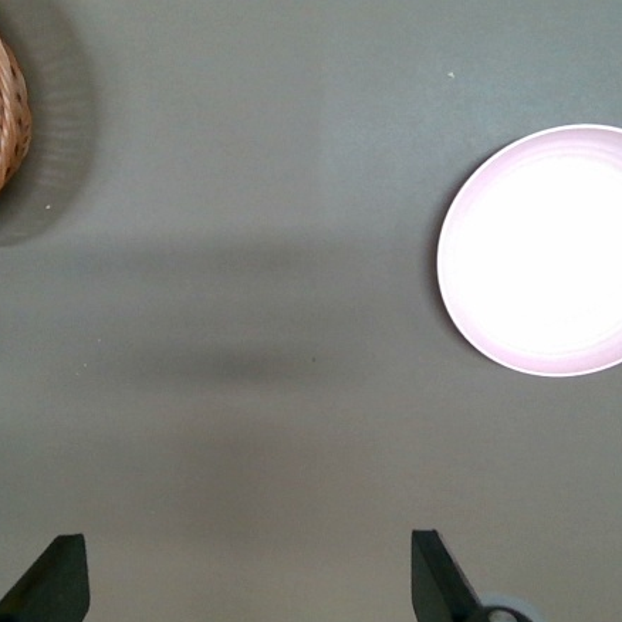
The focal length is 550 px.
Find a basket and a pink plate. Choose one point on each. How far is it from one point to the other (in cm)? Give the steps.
Basket: at (0, 84), depth ≈ 42.0 cm
Pink plate: at (571, 247), depth ≈ 43.8 cm
Gap in the image plane ≈ 46.6 cm
Depth gap = 43.8 − 42.0 = 1.8 cm
Total distance = √(gap in the image plane² + depth gap²) = √(46.6² + 1.8²) = 46.6 cm
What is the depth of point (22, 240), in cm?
52.8
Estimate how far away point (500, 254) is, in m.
0.447
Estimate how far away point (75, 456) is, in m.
0.581
